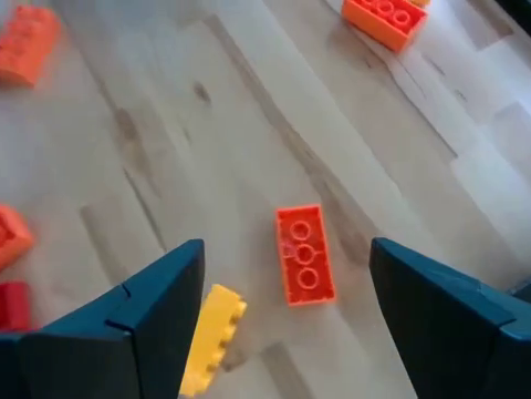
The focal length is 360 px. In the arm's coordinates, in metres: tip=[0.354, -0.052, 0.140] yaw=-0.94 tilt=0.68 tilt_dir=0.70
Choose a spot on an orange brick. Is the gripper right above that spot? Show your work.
Orange brick: pixel (305, 254)
Where the gripper would land: (289, 288)
Gap right in the picture ≈ 0.012 m
Gap up in the picture ≈ 0.023 m
Picture right, in the arm's axes = (cos(yaw), sin(yaw)) = (cos(-0.94), sin(-0.94)) = (0.590, -0.808)
Picture up, in the arm's axes = (-sin(yaw), cos(yaw)) = (0.808, 0.590)
Move = gap right × picture right + gap up × picture up = 0.012 × (0.590, -0.808) + 0.023 × (0.808, 0.590) = (0.026, 0.004) m
Target = tip + move = (0.354, -0.052) + (0.026, 0.004) = (0.380, -0.048) m
Length of the move = √(0.026² + 0.004²) = 0.026 m
Lined up (within 0.02 m)? 0.026 ≥ 0.02, so no
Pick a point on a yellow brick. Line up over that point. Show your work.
Yellow brick: pixel (211, 337)
Where the gripper would land: (289, 288)
Gap right in the picture ≈ -0.048 m
Gap up in the picture ≈ -0.030 m
Picture right, in the arm's axes = (cos(yaw), sin(yaw)) = (cos(-0.94), sin(-0.94)) = (0.590, -0.808)
Picture up, in the arm's axes = (-sin(yaw), cos(yaw)) = (0.808, 0.590)
Move = gap right × picture right + gap up × picture up = -0.048 × (0.590, -0.808) + (-0.030) × (0.808, 0.590) = (-0.053, 0.021) m
Target = tip + move = (0.354, -0.052) + (-0.053, 0.021) = (0.301, -0.031) m
Length of the move = √((-0.053)² + 0.021²) = 0.057 m
Lined up already (within 0.02 m)? 0.057 ≥ 0.02, so no
